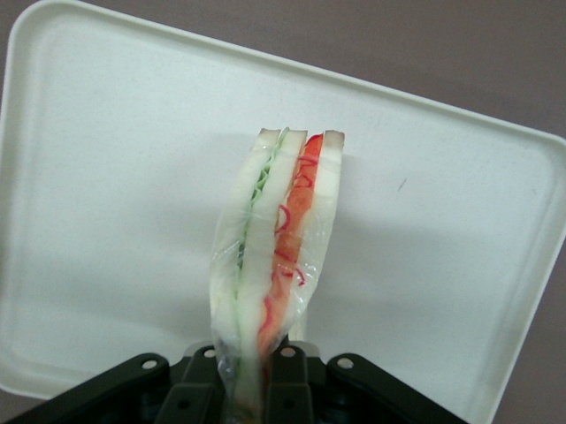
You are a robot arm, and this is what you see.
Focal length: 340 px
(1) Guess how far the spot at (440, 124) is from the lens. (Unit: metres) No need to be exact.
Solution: 0.23m
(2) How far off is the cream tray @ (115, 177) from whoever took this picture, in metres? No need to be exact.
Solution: 0.23m
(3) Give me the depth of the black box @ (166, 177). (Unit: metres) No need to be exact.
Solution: black box not found
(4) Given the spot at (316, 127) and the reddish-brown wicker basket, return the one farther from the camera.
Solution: no reddish-brown wicker basket in this image
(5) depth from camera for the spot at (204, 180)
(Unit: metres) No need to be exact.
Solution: 0.23m
